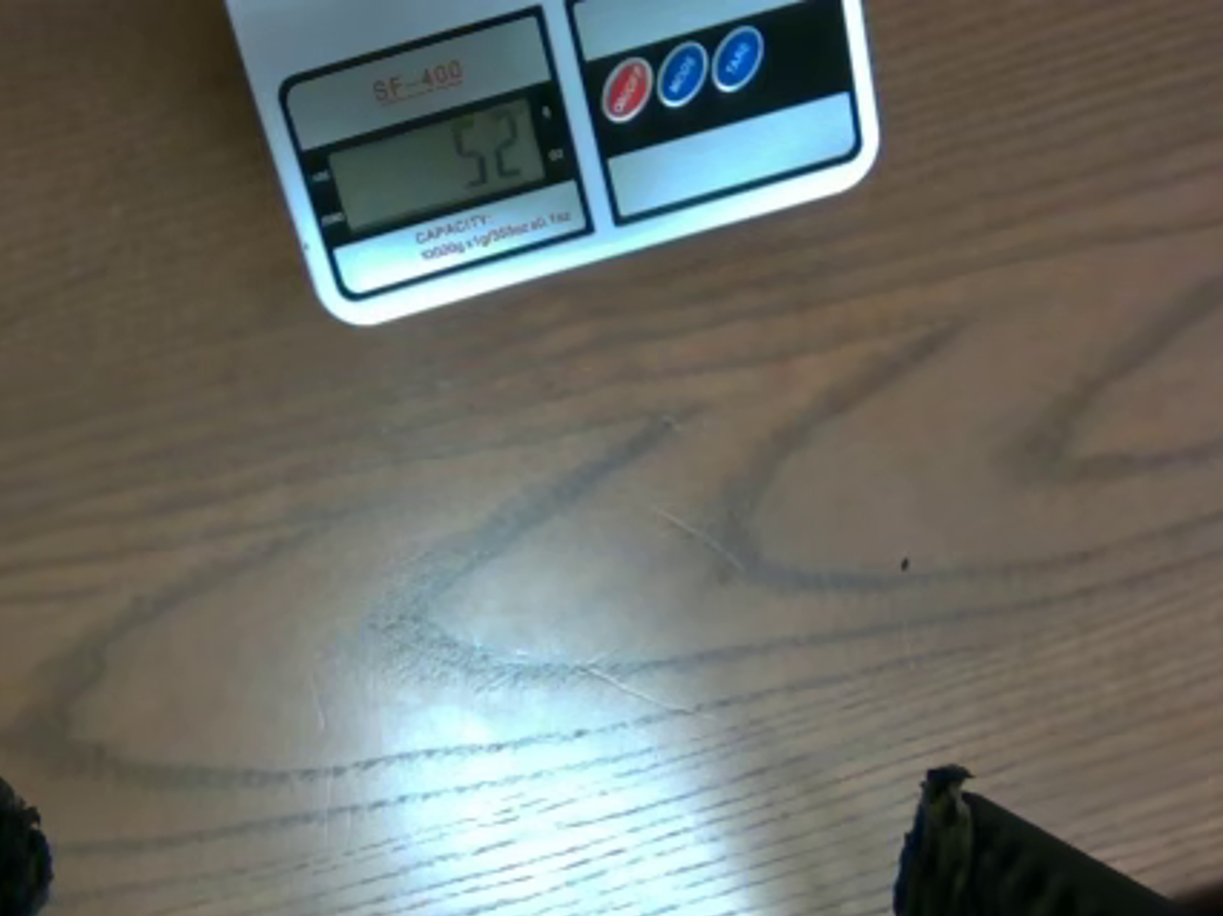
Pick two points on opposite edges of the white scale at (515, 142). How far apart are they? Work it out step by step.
True size: about 15.3 cm
Edge pixels: (277, 162), (871, 162)
Size in pixels = 871 - 277 = 594 px
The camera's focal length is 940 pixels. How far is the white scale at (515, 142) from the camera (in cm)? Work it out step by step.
Depth = focal length * true size / size in pixels = 940 * 15.3 / 594 = 24.2 cm
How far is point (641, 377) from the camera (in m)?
0.263
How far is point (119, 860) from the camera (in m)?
0.280
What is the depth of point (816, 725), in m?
0.282
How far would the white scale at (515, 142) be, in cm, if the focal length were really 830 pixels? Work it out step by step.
Depth = focal length * true size / size in pixels = 830 * 15.3 / 594 = 21.4 cm
